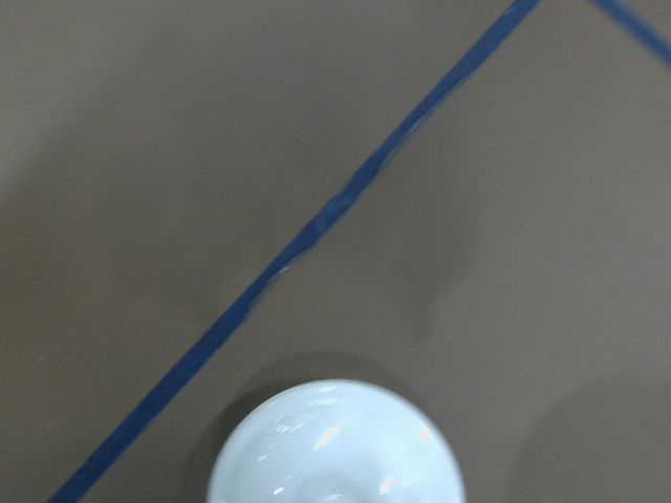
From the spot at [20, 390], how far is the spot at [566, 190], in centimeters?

27.0 cm.

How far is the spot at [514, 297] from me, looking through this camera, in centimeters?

23.1 cm.

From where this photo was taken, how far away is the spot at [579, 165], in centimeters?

23.6 cm.

